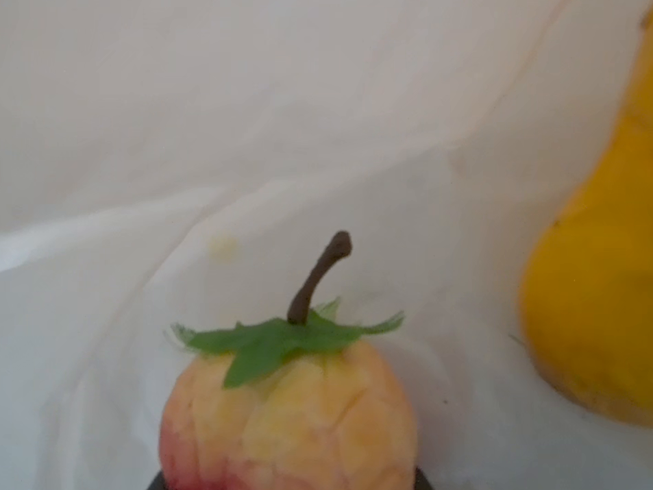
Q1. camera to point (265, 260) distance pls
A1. approximately 13.7 cm

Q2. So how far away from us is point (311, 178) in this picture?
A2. approximately 13.8 cm

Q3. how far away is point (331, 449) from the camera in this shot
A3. approximately 7.4 cm

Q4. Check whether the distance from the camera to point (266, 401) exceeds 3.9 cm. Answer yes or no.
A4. yes

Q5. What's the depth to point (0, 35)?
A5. approximately 25.0 cm

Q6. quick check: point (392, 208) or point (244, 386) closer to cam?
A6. point (244, 386)

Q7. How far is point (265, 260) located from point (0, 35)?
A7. approximately 23.8 cm

